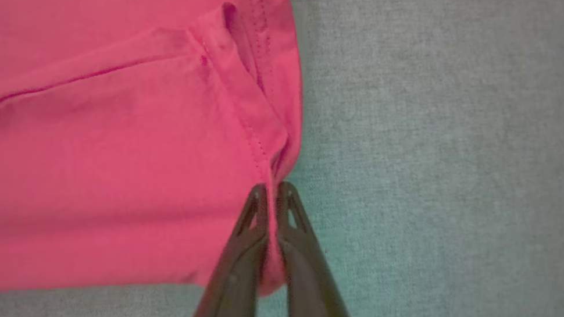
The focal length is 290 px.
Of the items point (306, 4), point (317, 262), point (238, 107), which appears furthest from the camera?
point (306, 4)

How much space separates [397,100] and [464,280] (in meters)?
0.09

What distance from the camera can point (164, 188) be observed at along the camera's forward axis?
0.11 m

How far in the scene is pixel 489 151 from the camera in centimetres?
13.7

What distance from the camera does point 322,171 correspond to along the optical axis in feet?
0.42

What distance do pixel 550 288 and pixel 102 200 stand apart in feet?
0.69

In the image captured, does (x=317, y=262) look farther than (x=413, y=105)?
No

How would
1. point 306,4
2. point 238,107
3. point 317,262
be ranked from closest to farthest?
1. point 317,262
2. point 238,107
3. point 306,4

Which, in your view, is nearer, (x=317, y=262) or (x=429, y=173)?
(x=317, y=262)

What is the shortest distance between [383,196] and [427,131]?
1.45 inches

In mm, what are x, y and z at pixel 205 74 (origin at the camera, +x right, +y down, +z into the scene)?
(-31, -34, 116)

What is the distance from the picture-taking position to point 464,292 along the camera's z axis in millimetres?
131

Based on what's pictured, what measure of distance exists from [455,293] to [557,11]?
0.15 metres

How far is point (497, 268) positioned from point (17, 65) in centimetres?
23.3

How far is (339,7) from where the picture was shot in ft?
0.44

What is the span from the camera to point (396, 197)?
0.13 m

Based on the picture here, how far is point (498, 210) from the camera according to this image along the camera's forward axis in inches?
5.34

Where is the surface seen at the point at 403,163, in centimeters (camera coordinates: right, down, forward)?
(5.5, 0.2, 13.1)

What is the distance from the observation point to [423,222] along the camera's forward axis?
13.1 centimetres

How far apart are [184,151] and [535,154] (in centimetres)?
16.4

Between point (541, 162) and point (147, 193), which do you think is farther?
point (541, 162)

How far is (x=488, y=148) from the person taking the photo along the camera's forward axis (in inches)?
5.40

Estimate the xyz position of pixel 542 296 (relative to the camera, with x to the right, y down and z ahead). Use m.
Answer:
(0.126, 0.067, 0.136)
